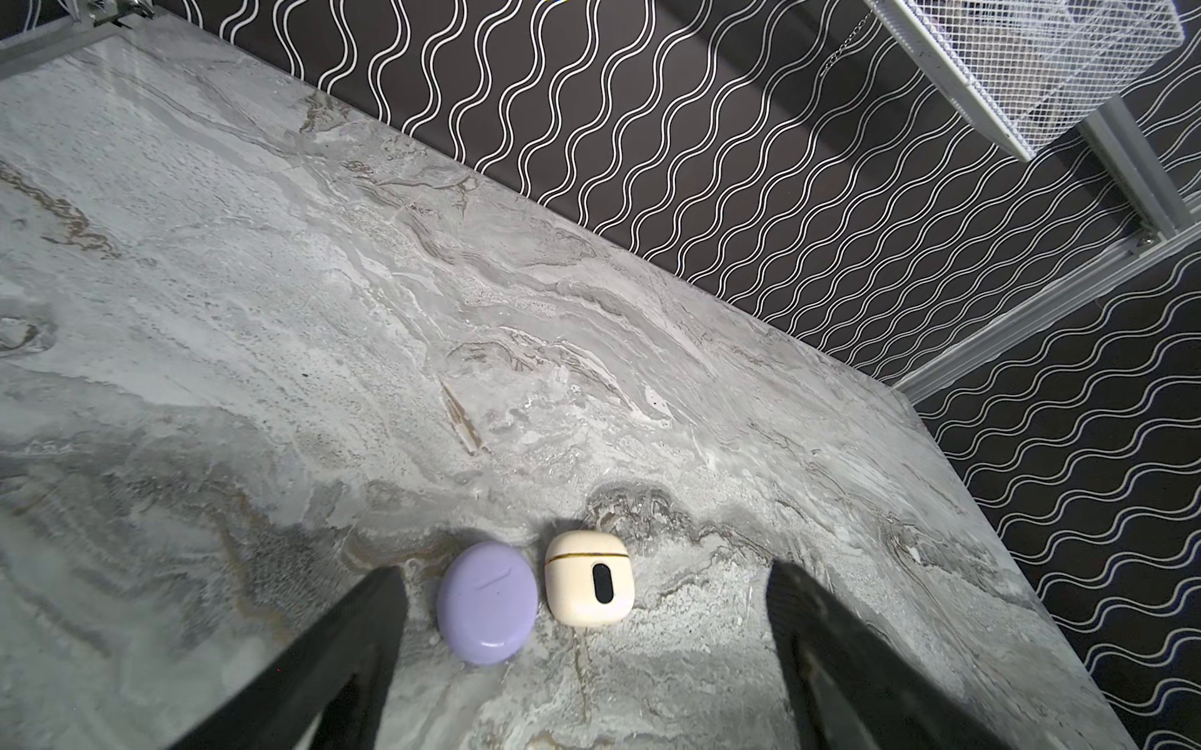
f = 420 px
**Question:** Is the width of the cream case near (590, 574) too great for fingers that open to 0.03 m? (yes/no)
**Answer:** yes

**Question:** Is the lavender charging case near (490, 587) narrow enough for the fingers, given they open to 0.02 m? (yes/no)
**Answer:** no

